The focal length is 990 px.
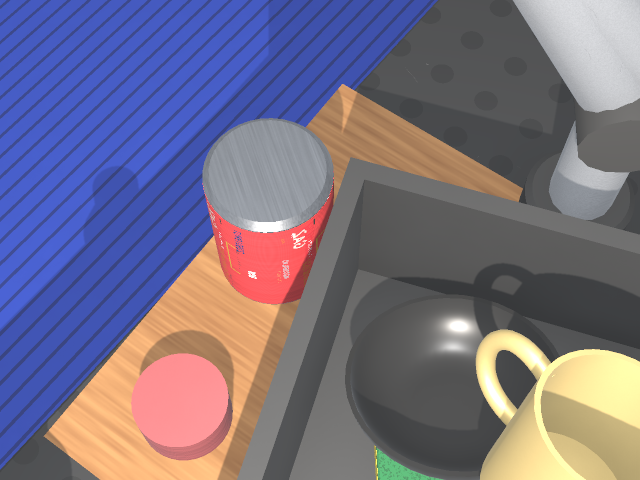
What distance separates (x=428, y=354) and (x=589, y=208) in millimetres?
135

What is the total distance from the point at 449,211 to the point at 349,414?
0.476 ft

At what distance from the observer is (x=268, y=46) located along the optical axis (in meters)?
1.568

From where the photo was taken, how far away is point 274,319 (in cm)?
63.1

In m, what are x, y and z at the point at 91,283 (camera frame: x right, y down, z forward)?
(-0.320, 0.061, 1.388)

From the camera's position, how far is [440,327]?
0.594 meters

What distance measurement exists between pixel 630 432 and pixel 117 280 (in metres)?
1.002

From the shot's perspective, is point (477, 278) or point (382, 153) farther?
point (382, 153)

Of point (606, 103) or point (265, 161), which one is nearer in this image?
point (606, 103)

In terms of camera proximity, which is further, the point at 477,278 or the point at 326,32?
the point at 326,32

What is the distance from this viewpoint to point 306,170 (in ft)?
1.813

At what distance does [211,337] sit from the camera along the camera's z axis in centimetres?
62.6

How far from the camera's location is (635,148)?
529 mm

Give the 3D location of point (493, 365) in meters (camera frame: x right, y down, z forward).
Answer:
(0.087, 0.063, 0.498)

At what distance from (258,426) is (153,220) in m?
0.983

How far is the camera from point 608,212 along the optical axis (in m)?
0.625

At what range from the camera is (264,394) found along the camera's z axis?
0.609 metres
